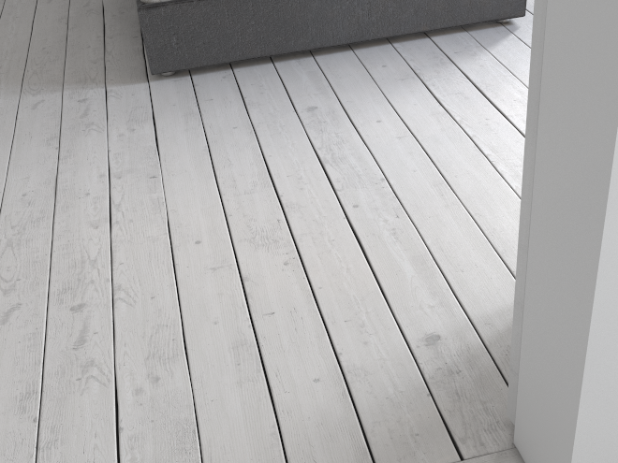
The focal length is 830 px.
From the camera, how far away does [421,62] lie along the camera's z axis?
3422mm

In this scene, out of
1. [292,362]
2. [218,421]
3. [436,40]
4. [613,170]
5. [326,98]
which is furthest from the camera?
[436,40]

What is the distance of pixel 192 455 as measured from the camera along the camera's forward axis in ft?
5.79

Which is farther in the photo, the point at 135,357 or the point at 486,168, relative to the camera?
the point at 486,168

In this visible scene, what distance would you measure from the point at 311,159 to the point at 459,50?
105 cm

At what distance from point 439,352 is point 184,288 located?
28.7 inches

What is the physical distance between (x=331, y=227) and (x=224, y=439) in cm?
84

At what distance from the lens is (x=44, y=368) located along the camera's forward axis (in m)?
2.05

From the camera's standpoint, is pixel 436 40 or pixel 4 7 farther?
pixel 4 7

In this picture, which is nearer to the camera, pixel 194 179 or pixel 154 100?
pixel 194 179

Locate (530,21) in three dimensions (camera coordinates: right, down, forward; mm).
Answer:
(990, -941, 3703)

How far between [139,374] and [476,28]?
2390mm

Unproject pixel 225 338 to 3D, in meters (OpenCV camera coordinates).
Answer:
(-0.21, 0.27, 2.08)

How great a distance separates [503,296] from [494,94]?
4.01 feet

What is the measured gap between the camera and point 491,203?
249 cm

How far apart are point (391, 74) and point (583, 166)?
2.24 metres

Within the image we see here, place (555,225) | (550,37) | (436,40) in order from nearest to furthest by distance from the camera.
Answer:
(550,37)
(555,225)
(436,40)

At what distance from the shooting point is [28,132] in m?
3.18

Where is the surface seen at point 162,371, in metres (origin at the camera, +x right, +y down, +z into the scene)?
(-0.35, 0.34, 2.00)

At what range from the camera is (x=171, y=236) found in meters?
2.49

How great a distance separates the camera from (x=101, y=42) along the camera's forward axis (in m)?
3.91

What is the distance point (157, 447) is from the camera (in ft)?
5.89

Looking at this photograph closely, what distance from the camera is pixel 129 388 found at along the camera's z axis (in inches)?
77.0
